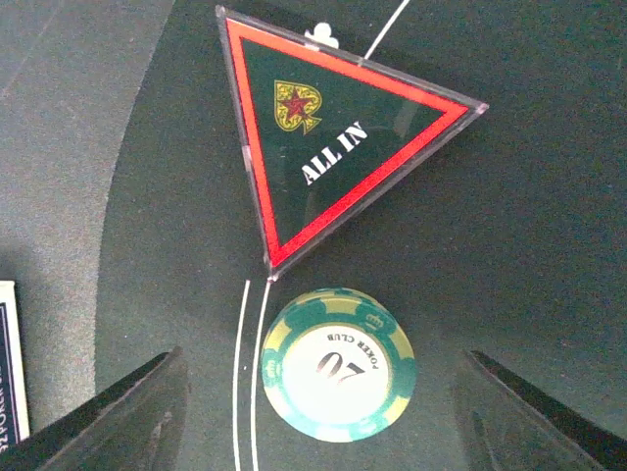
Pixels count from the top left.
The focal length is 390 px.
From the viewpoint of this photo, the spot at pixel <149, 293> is 4.5in away.
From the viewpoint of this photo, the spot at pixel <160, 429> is 3.2in away.
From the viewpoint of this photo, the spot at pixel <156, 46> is 4.1in away.
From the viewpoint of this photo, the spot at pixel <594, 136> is 3.8in away.
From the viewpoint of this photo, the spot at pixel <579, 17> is 3.7in away.
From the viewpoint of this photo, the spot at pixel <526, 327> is 4.2in away.
